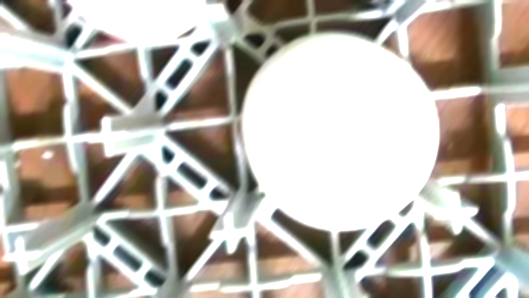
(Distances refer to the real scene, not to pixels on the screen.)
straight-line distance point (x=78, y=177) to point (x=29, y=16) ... 0.079 meters.
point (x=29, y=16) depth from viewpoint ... 0.307 meters.
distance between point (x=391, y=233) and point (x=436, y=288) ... 0.035 meters.
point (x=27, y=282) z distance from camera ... 0.308 meters.
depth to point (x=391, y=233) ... 0.300 meters.
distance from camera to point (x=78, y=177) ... 0.302 meters.
